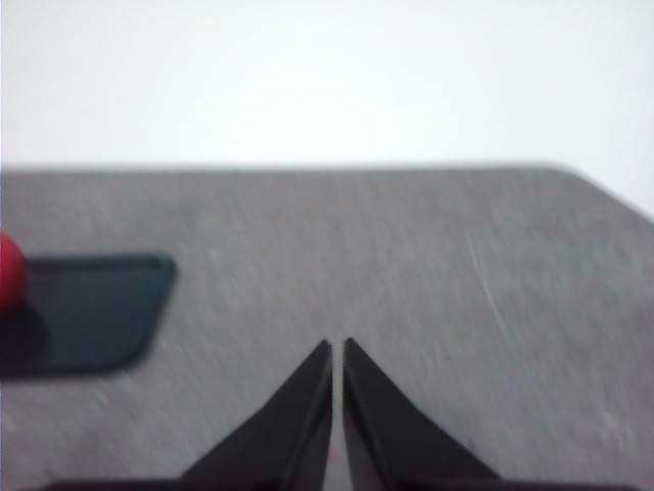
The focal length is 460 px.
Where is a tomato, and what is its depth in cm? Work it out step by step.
Position in the image: (7, 270)
Edges: (13, 239), (13, 306)
Apparent span = 306 − 239 = 67 px
Actual span ≈ 5.3 cm
Depth = focal length × actual span / apparent span = 460 × 5.3 / 67 = 36.4 cm
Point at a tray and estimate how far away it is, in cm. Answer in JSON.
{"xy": [86, 312], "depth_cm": 38.9}
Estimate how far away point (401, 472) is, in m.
0.068
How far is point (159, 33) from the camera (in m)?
0.633
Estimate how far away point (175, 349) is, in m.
0.360
